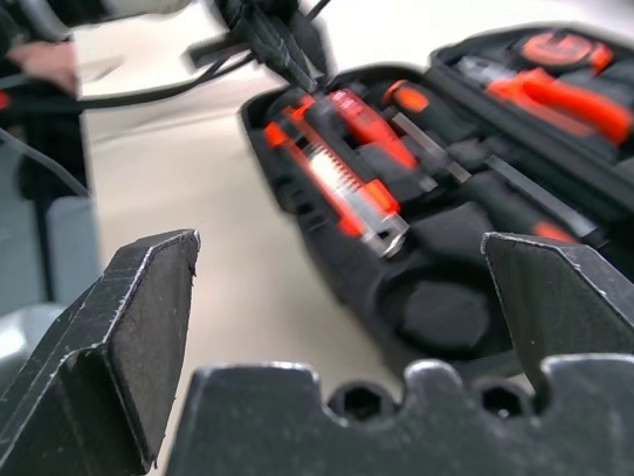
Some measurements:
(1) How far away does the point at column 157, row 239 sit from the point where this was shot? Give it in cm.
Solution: 8.9
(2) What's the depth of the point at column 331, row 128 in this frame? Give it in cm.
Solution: 28.4
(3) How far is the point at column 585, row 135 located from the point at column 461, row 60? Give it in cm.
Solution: 12.6
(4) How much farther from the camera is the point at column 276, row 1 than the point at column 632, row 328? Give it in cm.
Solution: 20.3
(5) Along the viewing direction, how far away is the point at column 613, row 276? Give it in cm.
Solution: 6.9
